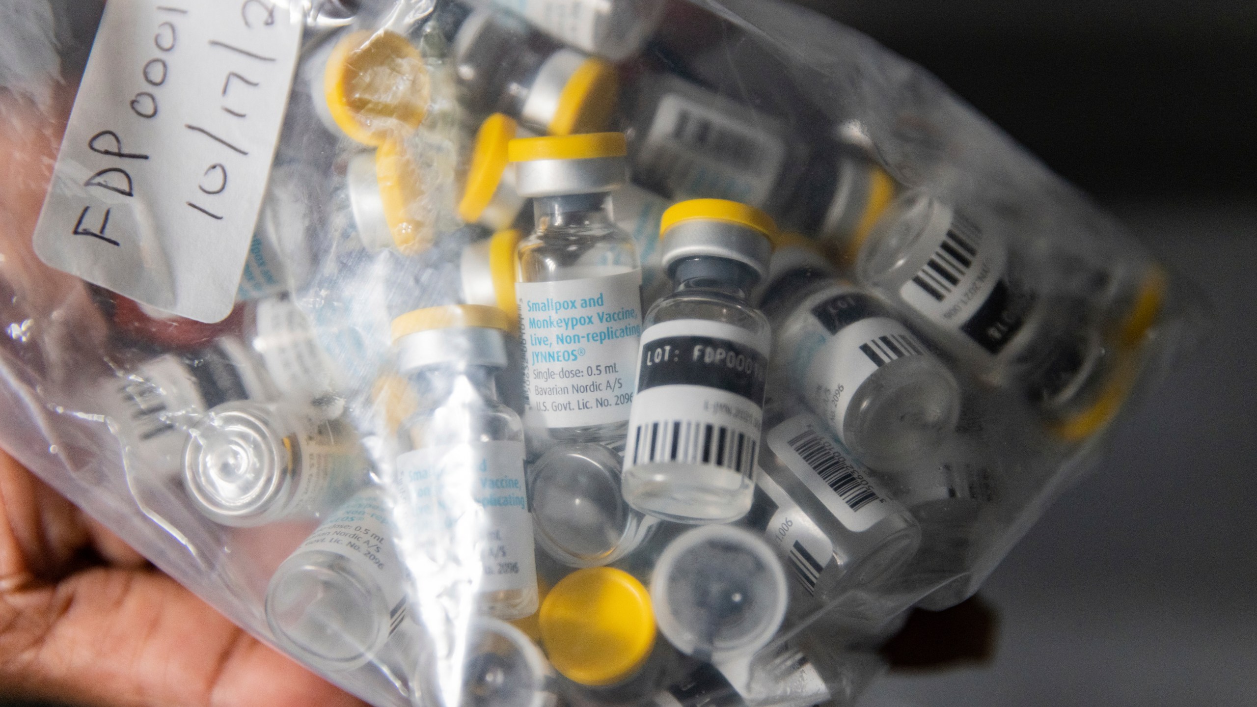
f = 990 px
**Question:** How wide is the white vial label located at <580, 347>, so I know how far to open the claw? Roughly is fine. Reply in plain English.
**Answer:** That'd be about 2 cm.

**Question:** Quick one: is the glass vaccine vial located at <701, 367> under 3.5 cm wide? (Y/N)
**Answer:** Y

**Question:** Where along the depth axis is the glass vaccine vial located at <701, 367>, counting from the camera? Roughly is fine. Reply in plain English.
**Answer:** Close to 11 cm.

**Question:** Give the true size of the glass vaccine vial located at <701, 367> along its longest axis. Roughly is fine. Reply in plain English.
**Answer:** Estimated 4 cm.

